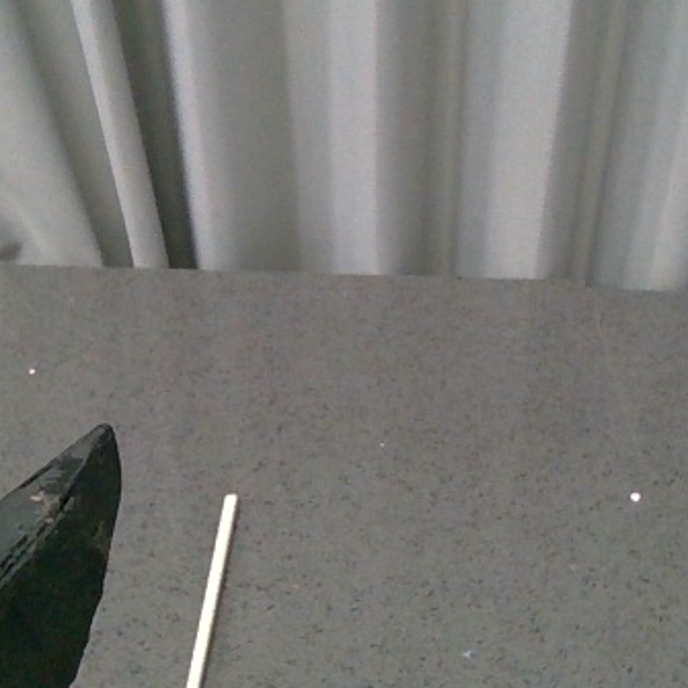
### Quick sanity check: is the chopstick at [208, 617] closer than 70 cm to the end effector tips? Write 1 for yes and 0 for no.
1

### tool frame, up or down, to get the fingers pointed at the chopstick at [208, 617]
down

